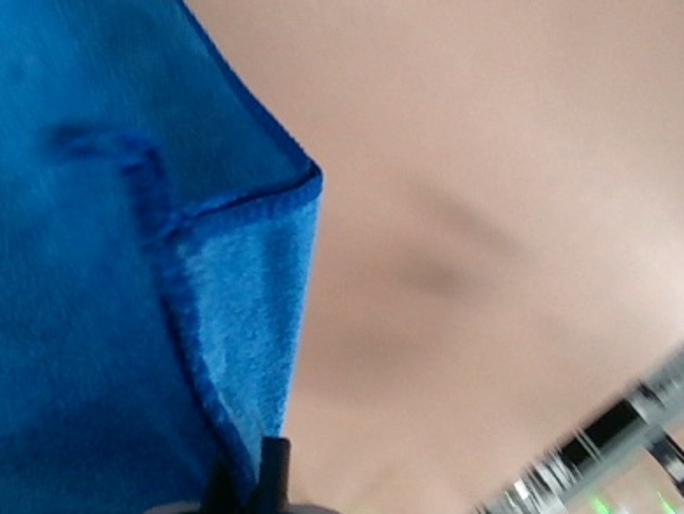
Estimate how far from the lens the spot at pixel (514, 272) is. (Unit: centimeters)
Roughly 95 cm.
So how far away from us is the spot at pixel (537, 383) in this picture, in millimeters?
That's 1297 mm.
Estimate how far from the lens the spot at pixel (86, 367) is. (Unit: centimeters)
17 cm, roughly.
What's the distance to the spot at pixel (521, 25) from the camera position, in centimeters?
Depth: 63 cm.
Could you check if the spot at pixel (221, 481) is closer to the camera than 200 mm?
Yes.
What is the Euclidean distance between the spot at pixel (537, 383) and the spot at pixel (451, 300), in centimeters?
approx 47 cm
